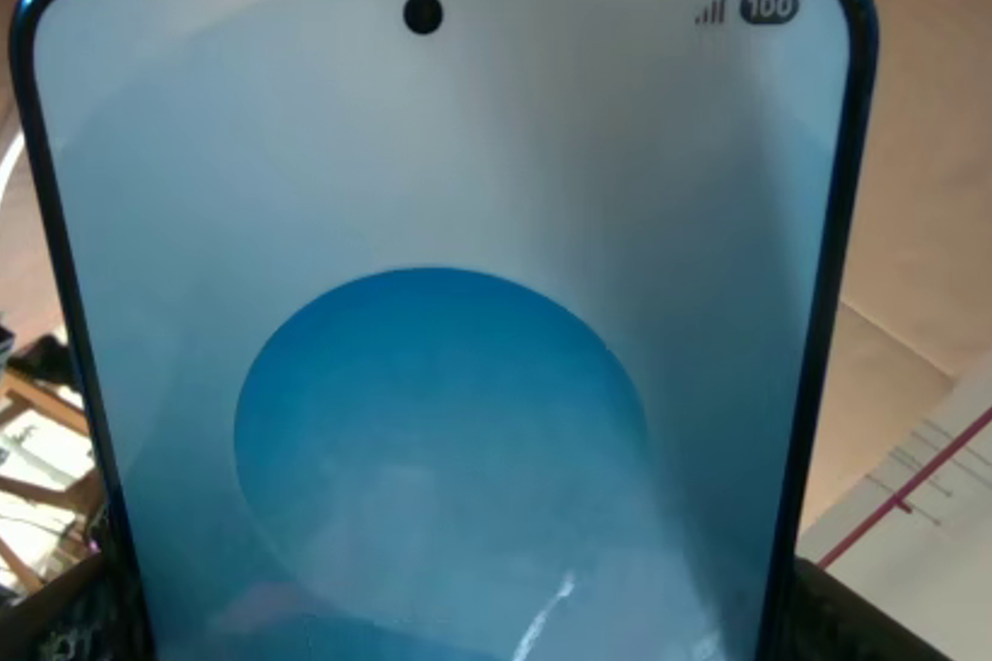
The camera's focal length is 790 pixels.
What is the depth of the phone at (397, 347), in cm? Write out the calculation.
Real size ≈ 7.8 cm
Endpoints: (71, 347), (826, 347)
Apparent size = 826 − 71 = 755 px
Distance from the camera = focal length × real size / apparent size = 790 × 7.8 / 755 = 8.2 cm
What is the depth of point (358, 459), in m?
0.09
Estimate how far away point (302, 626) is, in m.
0.09
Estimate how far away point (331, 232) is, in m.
0.08
